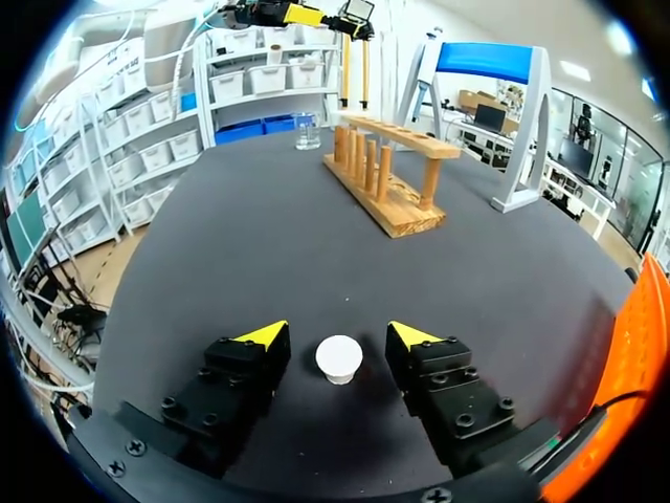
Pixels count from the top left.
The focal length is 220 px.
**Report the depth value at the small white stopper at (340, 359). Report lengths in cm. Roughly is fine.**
around 9 centimetres

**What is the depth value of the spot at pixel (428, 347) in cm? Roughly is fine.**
around 7 centimetres

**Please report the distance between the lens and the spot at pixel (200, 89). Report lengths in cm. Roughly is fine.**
around 116 centimetres

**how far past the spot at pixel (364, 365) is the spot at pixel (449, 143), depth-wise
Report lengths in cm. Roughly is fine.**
around 250 centimetres

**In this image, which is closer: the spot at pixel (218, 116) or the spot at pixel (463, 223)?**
the spot at pixel (463, 223)

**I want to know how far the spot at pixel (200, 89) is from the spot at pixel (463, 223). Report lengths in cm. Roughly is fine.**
around 198 centimetres

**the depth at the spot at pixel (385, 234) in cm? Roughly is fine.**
around 21 centimetres

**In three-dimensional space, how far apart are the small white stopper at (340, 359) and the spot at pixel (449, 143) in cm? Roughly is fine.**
around 332 centimetres

